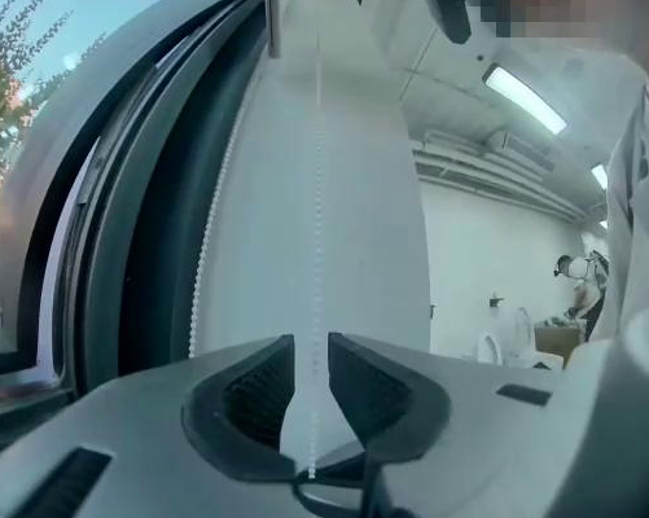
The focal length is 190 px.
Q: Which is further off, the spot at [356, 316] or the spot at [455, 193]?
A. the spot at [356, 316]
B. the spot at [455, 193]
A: B
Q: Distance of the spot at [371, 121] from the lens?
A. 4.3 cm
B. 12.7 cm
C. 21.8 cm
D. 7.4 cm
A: C
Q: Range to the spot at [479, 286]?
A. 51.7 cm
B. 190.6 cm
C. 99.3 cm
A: B
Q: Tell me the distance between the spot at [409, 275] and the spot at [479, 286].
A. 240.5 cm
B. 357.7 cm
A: A
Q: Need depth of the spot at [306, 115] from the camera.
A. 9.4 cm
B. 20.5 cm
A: B
